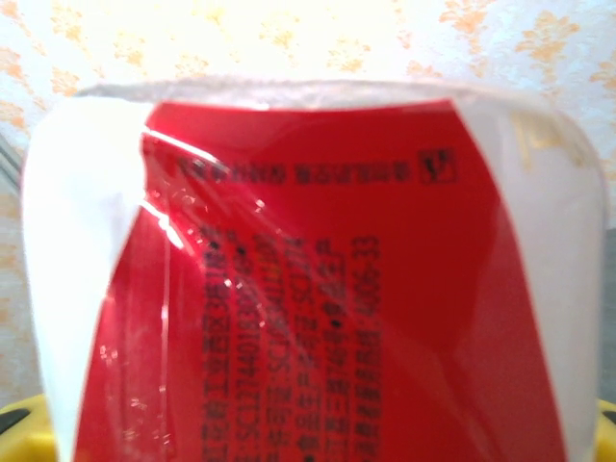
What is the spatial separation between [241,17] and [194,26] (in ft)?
0.220

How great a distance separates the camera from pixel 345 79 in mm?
488

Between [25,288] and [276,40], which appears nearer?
[276,40]

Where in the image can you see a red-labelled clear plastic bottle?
(318, 289)

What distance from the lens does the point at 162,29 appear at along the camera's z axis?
0.503m

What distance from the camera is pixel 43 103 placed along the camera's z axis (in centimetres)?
61.0

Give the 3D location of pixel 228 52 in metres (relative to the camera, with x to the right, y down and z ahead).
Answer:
(-0.112, -0.236, 0.503)

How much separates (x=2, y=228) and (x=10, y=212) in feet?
0.112

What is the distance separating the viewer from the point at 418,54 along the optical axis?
0.455 m

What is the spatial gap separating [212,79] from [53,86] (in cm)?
27.5

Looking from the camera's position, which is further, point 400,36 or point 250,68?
point 250,68

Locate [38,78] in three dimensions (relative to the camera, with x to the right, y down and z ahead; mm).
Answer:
(-430, -234, 585)

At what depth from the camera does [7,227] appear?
675mm

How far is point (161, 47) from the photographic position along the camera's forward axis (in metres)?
0.518

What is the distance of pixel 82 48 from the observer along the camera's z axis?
0.541 m

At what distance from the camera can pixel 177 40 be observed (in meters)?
0.508

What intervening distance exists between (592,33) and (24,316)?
3.089 ft
